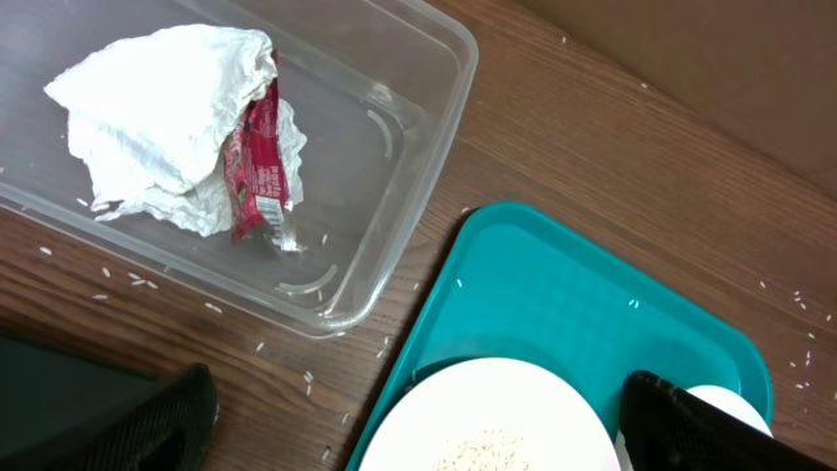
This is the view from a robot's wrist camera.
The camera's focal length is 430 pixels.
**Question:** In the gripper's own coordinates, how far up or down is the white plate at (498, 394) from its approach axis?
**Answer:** Move 6.0 in down.

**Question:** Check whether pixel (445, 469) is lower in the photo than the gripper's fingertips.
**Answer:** Yep.

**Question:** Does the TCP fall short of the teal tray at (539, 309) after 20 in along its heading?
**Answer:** Nope

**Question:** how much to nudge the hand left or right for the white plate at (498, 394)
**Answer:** My estimate is 2.1 in right.

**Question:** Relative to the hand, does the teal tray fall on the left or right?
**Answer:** From what I can see, right.

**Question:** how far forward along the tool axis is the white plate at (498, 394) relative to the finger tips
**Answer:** Roughly 5.6 in ahead of the tips.

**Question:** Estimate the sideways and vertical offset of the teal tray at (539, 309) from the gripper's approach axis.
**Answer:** It's 3.6 in right and 4.8 in down in the gripper's frame.

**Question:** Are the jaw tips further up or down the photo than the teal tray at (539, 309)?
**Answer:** In the photo, the jaw tips appear further down.

